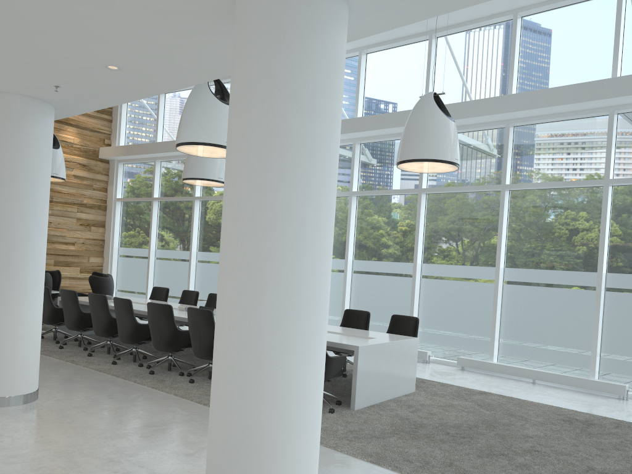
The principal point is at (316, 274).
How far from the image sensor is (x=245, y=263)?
2918mm

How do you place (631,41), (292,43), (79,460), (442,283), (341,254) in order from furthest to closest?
(341,254)
(442,283)
(631,41)
(79,460)
(292,43)

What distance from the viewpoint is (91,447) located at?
4479mm

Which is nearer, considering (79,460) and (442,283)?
(79,460)

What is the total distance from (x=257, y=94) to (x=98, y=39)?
1723 mm

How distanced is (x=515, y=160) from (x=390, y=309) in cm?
356

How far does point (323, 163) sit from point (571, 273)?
6945 mm

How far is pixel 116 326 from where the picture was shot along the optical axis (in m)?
8.34

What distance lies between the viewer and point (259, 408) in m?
2.90

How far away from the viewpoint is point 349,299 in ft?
37.3

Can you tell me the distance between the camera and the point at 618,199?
8231 mm

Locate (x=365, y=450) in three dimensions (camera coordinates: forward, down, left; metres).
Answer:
(4.80, 1.54, -0.43)

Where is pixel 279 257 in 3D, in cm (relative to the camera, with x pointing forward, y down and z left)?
(289, -9, 19)

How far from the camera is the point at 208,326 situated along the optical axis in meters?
6.92

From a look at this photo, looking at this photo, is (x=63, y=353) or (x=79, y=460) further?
(x=63, y=353)

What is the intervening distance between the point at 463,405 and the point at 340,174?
629 centimetres

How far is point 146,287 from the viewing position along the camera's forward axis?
14.9 metres

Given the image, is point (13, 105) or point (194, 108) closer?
point (13, 105)

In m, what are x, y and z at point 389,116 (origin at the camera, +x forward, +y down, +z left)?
(10.29, -2.98, -1.37)

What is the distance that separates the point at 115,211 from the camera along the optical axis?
51.5 feet

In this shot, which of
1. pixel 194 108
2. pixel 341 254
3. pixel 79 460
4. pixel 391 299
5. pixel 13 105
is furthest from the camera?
pixel 341 254

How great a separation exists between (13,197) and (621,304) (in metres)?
8.10

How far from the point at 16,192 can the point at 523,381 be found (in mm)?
7491
